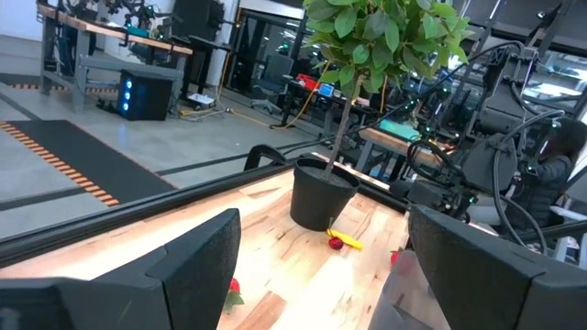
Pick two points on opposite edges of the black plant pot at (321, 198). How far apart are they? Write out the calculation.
Real size ≈ 9.5 cm
Edges: (293, 186), (344, 206)
Size in pixels = sqrt((344 - 293)^2 + (206 - 186)^2) = 55 px
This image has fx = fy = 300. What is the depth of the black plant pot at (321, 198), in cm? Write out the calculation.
Distance = focal length * real size / size in pixels = 300 * 9.5 / 55 = 51.8 cm
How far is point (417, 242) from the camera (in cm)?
10.1
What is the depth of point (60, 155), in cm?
222.0
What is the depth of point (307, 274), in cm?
42.1
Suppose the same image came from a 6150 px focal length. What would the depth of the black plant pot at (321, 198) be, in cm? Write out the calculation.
Distance = focal length * real size / size in pixels = 6150 * 9.5 / 55 = 1062.3 cm
